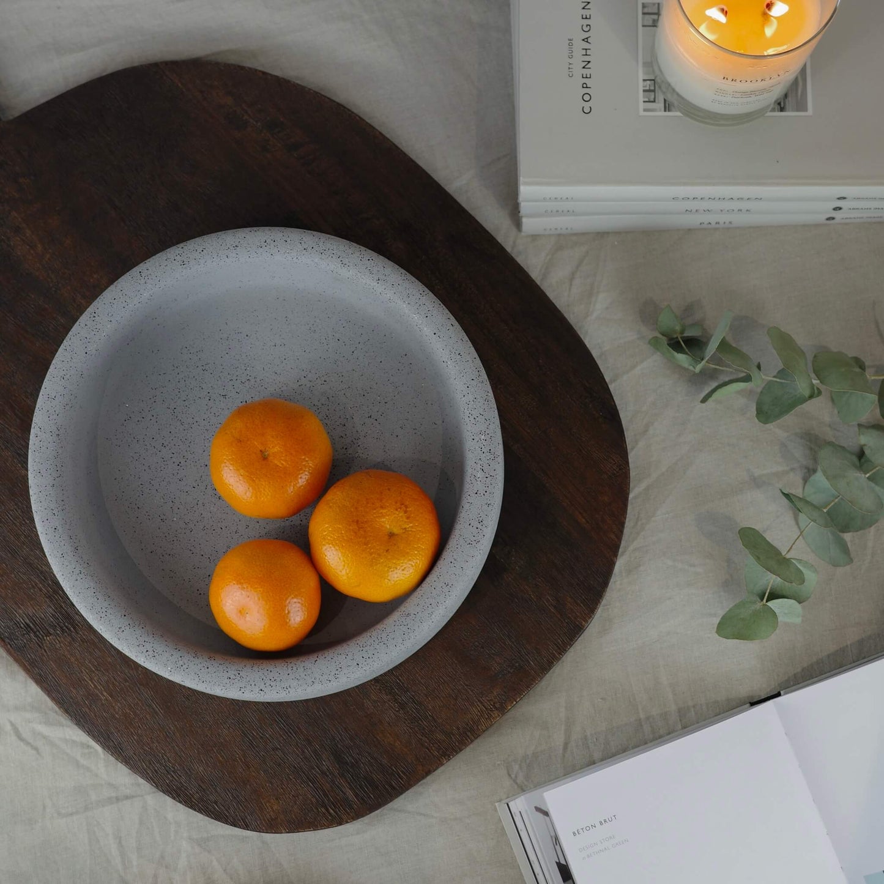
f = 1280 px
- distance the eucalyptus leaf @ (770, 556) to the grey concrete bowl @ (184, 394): 327 millimetres
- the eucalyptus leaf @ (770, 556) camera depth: 692 millimetres
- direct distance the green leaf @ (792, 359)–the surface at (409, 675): 264 millimetres
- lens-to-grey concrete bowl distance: 679 millimetres
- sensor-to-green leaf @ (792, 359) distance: 671 millimetres
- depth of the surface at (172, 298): 656 millimetres
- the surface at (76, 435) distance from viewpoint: 648 millimetres
